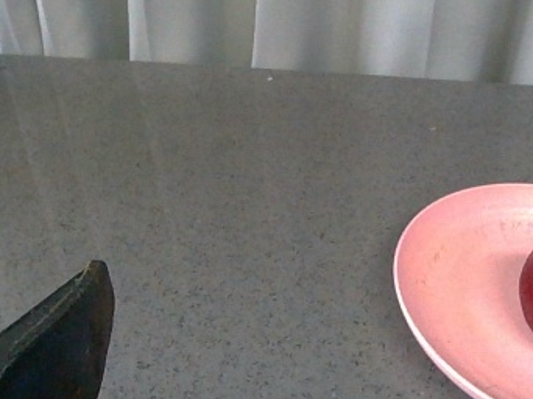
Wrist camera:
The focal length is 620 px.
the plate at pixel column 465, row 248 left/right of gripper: right
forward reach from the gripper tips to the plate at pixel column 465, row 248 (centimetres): 29.2
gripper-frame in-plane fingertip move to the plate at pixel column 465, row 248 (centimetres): 11.6 to the right and 22.3 down
